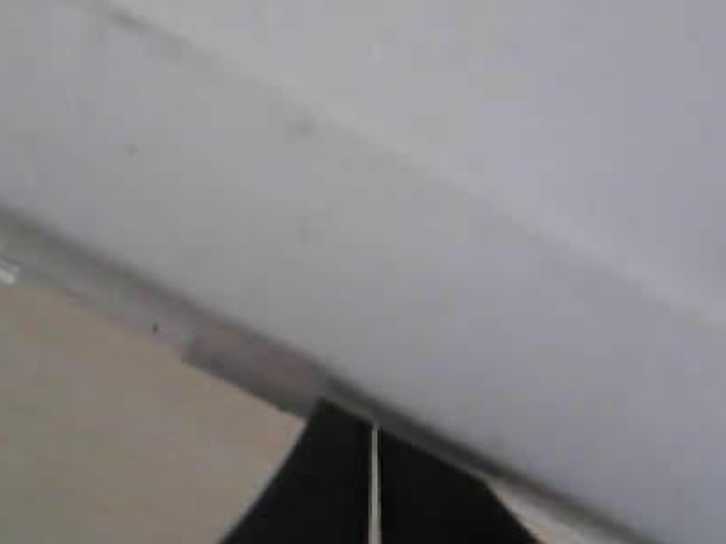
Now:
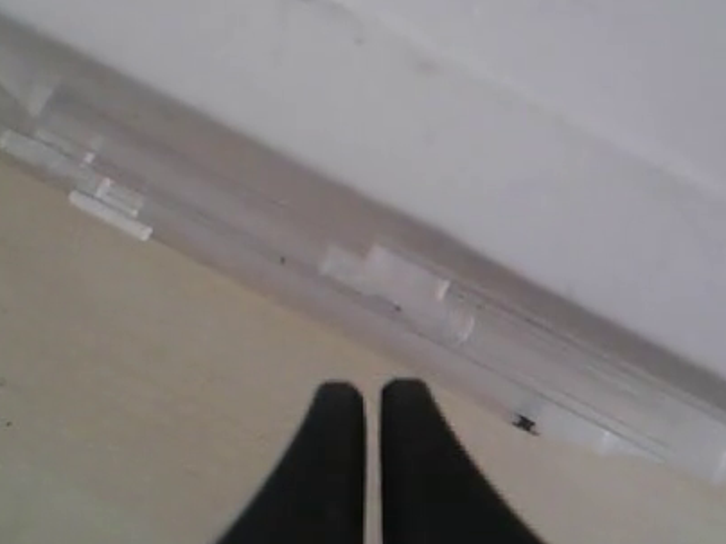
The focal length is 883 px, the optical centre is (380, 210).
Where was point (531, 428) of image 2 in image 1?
hidden
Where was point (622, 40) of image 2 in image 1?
[566, 87]
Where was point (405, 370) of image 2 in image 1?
hidden
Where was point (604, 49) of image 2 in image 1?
[543, 99]
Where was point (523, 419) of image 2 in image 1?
hidden
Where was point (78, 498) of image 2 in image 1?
out of view
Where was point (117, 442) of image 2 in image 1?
out of view
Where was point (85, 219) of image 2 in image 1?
out of view
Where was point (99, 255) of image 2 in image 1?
out of view
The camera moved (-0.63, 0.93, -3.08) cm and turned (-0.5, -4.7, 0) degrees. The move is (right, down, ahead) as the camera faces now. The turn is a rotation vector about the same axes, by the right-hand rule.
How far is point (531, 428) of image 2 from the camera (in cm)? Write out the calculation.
Match in image 1: hidden, so can't triangulate
Depth by eye ≈ 32.0 cm
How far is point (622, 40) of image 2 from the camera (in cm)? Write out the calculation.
Match in image 1: (566, 87)
Lens distortion: small
Corrected for the turn = (566, 87) rotated by (0.5, 4.7, 0) degrees = (643, 76)
Shift in y = 76 − 40 = 36 px
Pixels from centre = 76 − 210 = -134 px
Depth = (focal length × move down − pixels from centre × move ahead) / shift = (883 × 0.93 − (-134) × (-3.08)) / 36 = (821.19 − 412.72) / 36 = 408.47 / 36 = 11.3 cm
